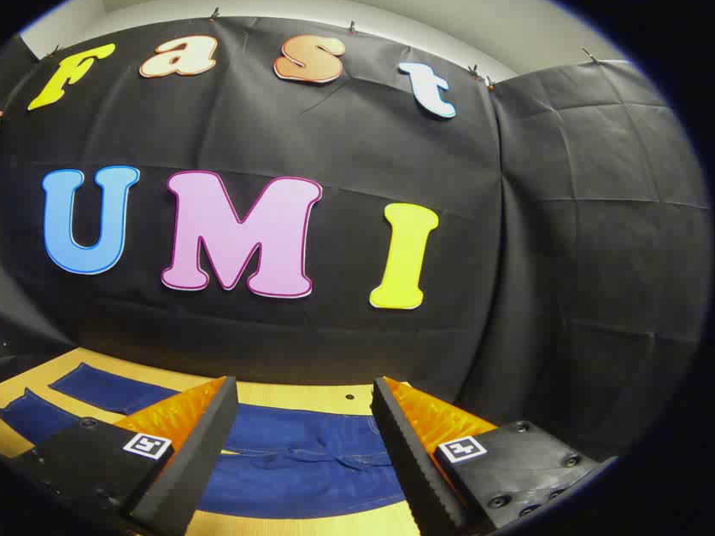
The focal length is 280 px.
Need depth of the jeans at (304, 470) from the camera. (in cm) 37.4 cm.
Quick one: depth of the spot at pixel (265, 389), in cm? 61.7 cm.
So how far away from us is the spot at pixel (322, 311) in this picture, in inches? 24.9 in.
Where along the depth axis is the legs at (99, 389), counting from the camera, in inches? 13.8 in.
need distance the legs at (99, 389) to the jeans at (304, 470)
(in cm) 50.5 cm.
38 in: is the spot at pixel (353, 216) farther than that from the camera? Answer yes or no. No.
